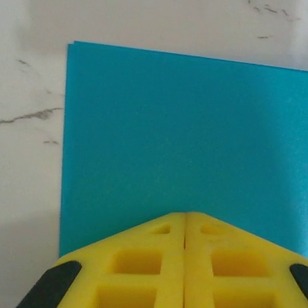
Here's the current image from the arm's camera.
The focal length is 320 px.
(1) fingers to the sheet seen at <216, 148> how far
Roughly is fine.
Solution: Roughly 3 centimeters.
